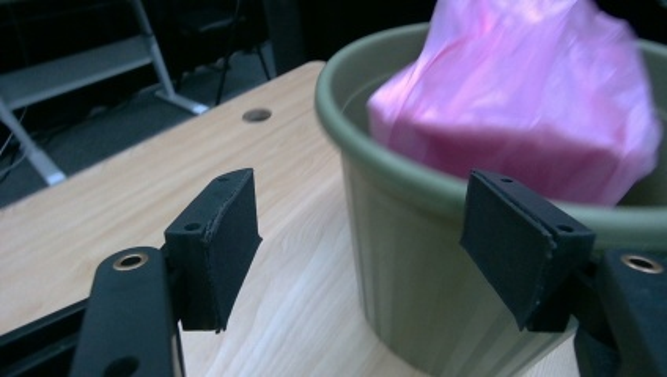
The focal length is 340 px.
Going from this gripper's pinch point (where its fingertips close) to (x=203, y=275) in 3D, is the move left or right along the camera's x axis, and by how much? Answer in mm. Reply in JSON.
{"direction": "left", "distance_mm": 37}

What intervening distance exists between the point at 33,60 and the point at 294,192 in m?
1.987

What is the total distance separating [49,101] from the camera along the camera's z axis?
1.807 meters

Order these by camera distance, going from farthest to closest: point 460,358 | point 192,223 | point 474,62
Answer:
point 460,358 → point 474,62 → point 192,223

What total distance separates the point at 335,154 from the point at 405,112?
12.32 inches

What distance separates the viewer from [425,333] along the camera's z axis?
0.690 feet

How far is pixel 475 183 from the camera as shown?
3.75 inches

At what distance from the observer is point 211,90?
2.169m

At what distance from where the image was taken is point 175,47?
2.139 m

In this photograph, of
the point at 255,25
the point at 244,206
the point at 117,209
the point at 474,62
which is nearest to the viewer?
the point at 244,206

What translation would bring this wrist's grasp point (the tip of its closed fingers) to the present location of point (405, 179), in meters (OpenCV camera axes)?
(0.017, -0.011, 0.016)

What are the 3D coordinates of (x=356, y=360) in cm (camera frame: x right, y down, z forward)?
(1.8, 13.4, 26.5)

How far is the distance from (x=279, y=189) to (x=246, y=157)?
0.091 m

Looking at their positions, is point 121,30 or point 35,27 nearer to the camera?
point 35,27

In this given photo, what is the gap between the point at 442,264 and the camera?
0.157 metres

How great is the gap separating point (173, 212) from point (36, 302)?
0.475 feet

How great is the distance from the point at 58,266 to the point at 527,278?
425mm

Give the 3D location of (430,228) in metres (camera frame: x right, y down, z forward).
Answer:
(0.041, 0.017, 0.146)

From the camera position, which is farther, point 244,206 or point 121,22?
point 121,22

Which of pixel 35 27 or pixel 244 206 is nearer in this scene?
pixel 244 206

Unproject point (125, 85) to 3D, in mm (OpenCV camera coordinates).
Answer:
(-1274, -633, 2070)

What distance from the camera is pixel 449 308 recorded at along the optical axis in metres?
0.179

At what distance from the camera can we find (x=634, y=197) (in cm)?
20.7

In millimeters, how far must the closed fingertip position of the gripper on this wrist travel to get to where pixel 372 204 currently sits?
53

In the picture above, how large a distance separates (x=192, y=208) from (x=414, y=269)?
12.4 centimetres

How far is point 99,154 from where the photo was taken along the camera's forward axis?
66.09 inches

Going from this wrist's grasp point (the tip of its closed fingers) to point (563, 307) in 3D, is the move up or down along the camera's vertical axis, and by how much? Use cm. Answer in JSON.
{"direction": "down", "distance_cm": 1.8}
